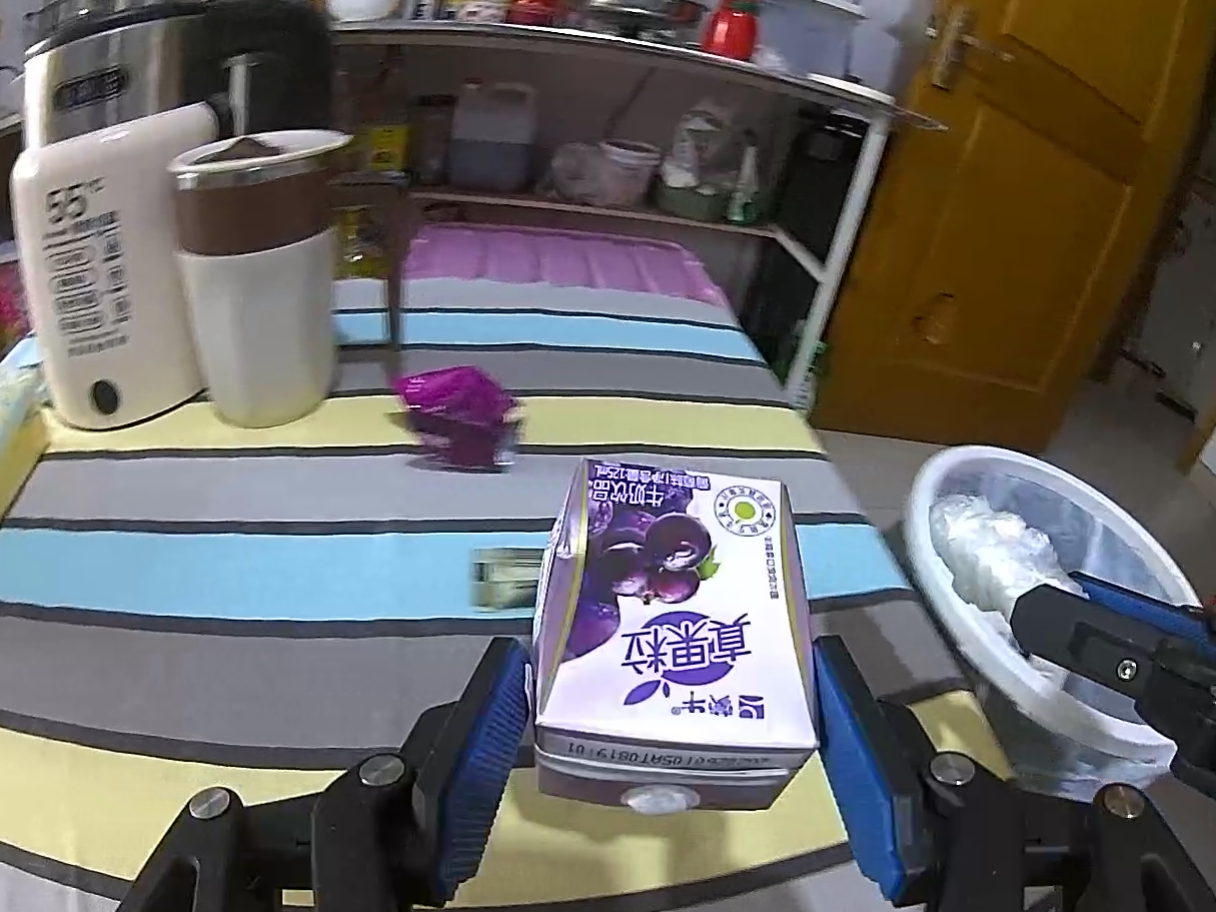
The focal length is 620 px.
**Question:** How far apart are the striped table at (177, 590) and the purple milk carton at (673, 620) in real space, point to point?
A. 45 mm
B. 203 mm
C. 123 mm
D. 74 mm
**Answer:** B

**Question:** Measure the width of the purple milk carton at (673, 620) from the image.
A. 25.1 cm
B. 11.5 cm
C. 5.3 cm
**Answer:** C

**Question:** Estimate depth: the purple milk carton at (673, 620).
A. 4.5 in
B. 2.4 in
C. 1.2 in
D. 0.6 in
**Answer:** A

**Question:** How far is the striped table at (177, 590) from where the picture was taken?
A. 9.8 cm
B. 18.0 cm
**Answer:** B

